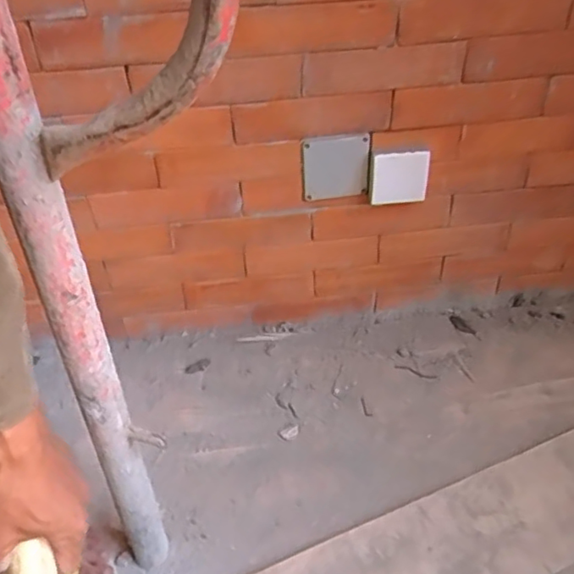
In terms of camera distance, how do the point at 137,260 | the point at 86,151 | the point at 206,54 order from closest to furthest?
1. the point at 206,54
2. the point at 86,151
3. the point at 137,260

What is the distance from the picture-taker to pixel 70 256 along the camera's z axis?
18.70 inches

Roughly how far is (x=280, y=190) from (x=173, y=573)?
56.1 cm

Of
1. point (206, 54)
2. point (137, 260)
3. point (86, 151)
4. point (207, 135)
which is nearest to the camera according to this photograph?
point (206, 54)

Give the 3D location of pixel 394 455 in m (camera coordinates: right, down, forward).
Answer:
(0.160, 0.250, 0.857)

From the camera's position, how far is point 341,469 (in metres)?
0.84

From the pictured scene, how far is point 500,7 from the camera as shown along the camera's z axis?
2.524 feet

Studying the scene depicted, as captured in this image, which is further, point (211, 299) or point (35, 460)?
point (211, 299)

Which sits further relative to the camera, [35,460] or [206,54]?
[35,460]

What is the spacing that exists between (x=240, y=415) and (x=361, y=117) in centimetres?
49.7

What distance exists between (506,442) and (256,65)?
2.118ft

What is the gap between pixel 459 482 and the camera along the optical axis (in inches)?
31.79

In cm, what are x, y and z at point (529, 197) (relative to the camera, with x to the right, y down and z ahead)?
(40.5, -14.9, 96.9)

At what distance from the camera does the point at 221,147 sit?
845mm

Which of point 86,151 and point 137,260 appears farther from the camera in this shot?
point 137,260

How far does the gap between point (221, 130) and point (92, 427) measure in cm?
45.1

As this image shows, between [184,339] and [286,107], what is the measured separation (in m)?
0.46

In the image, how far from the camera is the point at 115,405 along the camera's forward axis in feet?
1.91

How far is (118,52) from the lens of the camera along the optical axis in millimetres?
742

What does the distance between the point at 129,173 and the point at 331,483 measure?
53.9 cm

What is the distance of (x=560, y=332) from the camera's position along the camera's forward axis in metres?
1.05

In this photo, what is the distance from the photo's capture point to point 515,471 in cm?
81.6

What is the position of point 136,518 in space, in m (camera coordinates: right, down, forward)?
(-0.175, 0.269, 0.675)
